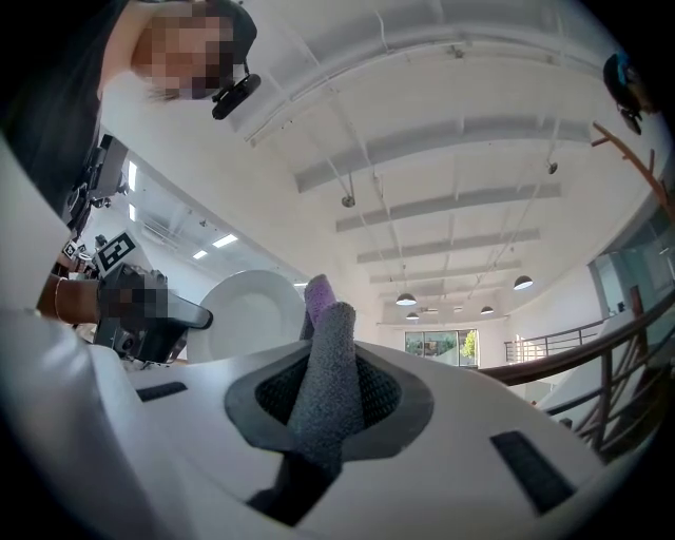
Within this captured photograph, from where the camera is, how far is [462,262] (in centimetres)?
442.7

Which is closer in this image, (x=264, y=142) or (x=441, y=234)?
(x=264, y=142)

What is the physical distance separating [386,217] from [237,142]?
124.67 inches

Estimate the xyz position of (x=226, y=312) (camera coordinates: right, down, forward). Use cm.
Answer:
(-13.0, 5.9, 17.0)

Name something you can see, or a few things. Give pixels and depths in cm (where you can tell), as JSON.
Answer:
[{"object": "cloth", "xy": [327, 363]}, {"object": "plate", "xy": [253, 311], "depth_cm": 17.2}]

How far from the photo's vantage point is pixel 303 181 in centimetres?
283.3

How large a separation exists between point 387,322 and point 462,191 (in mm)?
5832

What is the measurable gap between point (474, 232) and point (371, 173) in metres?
3.28

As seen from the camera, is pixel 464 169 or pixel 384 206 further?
pixel 384 206

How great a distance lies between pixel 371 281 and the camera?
6162 millimetres

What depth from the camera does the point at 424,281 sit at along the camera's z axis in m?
5.74

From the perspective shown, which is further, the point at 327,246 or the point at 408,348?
the point at 408,348

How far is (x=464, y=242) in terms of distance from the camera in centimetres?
368.3

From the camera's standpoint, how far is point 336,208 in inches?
141.36

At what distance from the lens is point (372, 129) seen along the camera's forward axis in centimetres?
185.7

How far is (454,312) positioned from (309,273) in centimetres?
638.1

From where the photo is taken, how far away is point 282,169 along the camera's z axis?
2.52m

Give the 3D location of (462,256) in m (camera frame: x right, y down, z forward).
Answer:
(4.063, -0.231, 4.209)
